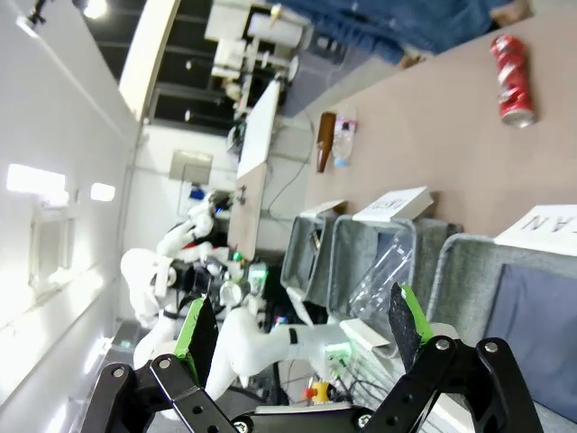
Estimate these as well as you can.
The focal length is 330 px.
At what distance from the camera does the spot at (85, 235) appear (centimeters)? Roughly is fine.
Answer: 334 centimeters
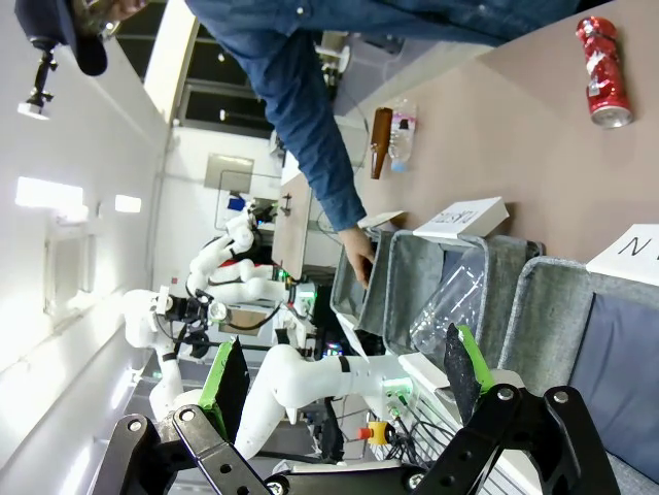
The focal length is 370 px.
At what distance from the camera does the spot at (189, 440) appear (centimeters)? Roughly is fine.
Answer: 9 centimeters
